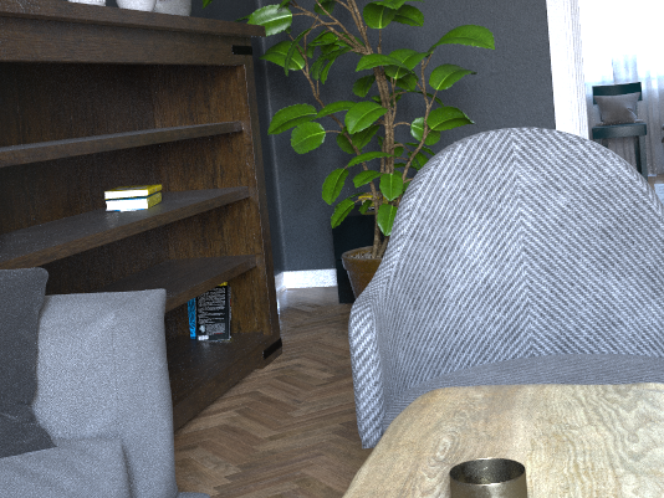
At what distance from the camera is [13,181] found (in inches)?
120

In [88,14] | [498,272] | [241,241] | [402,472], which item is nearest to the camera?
[402,472]

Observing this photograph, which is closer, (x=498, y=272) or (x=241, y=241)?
(x=498, y=272)

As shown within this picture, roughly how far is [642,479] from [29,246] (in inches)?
76.8

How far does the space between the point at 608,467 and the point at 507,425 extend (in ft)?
0.53

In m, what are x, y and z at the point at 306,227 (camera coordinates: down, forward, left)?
(-0.10, 5.34, 0.12)

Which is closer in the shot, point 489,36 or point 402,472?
point 402,472

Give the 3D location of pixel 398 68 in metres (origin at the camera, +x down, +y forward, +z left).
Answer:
(-0.66, 4.01, -0.24)

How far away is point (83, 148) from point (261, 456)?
0.90m

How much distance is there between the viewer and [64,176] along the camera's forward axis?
332 cm

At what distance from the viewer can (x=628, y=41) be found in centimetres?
910

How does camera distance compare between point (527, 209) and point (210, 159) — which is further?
point (210, 159)

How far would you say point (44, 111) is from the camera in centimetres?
323

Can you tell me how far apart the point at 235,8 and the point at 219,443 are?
2524 mm

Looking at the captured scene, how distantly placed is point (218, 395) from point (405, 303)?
1.66m

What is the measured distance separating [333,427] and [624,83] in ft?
22.3

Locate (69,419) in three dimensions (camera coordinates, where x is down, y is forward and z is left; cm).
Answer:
(27, 179, 42)

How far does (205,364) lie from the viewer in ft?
11.6

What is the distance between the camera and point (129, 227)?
116 inches

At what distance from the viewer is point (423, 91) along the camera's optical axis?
156 inches

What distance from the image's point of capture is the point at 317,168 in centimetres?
527

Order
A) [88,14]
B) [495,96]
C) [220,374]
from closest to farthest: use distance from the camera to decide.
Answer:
[88,14]
[220,374]
[495,96]

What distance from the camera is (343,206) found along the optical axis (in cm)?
409
